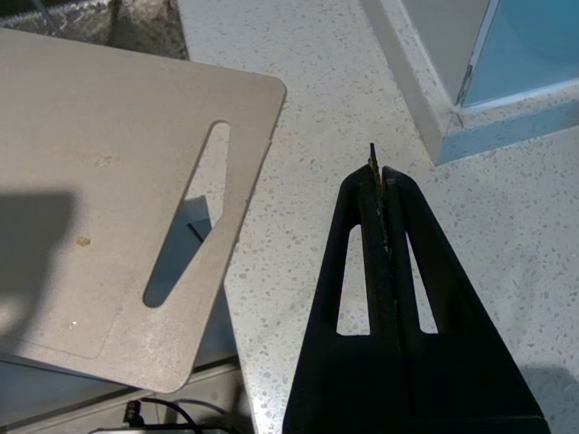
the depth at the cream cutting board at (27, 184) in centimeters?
38.2 cm
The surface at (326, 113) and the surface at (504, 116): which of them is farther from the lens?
the surface at (326, 113)
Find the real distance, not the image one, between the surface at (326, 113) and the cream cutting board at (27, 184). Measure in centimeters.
23.4 cm
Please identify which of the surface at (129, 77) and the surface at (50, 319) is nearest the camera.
the surface at (50, 319)
